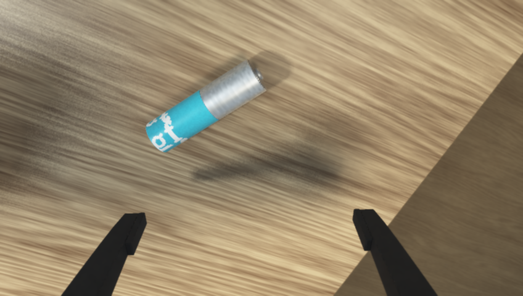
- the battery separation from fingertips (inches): 1.9
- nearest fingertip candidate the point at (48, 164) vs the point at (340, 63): point at (340, 63)
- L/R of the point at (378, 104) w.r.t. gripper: right
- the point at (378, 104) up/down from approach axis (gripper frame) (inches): 1.4 up
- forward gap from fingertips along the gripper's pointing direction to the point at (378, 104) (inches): 1.2
